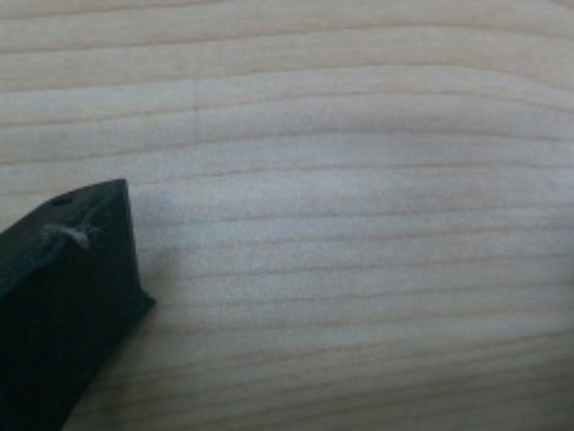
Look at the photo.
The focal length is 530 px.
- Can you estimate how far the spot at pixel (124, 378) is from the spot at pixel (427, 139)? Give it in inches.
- About 2.9 in.
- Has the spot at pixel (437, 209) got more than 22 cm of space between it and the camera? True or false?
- false
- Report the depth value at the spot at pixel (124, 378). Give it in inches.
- Somewhere near 3.8 in.
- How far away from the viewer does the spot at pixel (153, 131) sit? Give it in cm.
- About 11.5 cm.
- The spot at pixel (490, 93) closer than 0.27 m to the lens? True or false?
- true
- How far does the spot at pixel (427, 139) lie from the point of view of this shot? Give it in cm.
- That's 10.8 cm.
